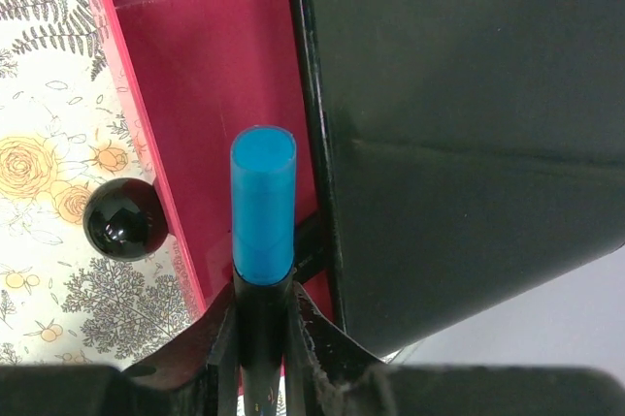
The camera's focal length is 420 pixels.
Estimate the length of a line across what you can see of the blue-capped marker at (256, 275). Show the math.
Physical span: about 1.5 cm
Opposite edges: (234, 275), (291, 275)
Span in pixels = 291 - 234 = 57 px
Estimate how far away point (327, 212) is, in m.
0.149
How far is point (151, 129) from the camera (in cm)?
12.6
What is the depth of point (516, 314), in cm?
47.1
